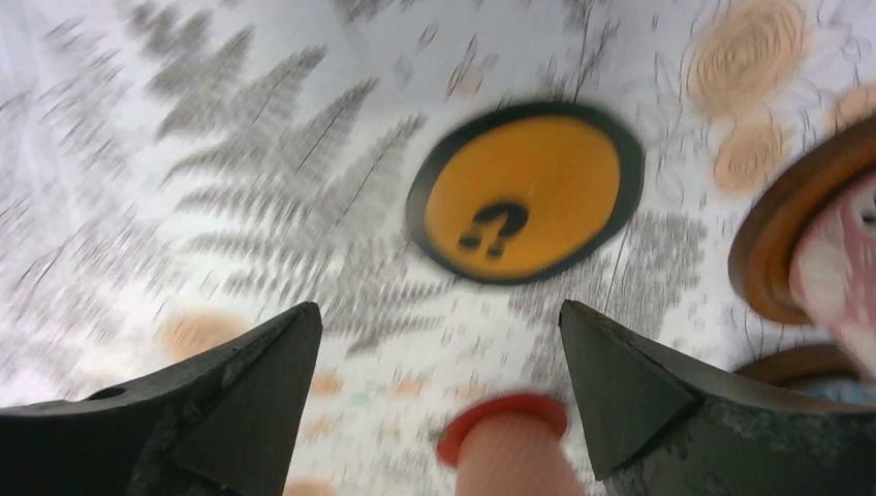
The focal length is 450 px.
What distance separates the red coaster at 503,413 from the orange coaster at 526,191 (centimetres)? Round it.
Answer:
That's roughly 15 cm.
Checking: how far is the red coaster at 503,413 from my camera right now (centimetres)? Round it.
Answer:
The red coaster at 503,413 sits about 26 cm away.
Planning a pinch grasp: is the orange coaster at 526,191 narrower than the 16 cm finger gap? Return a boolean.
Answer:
True
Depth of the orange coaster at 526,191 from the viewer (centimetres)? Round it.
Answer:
17 cm.
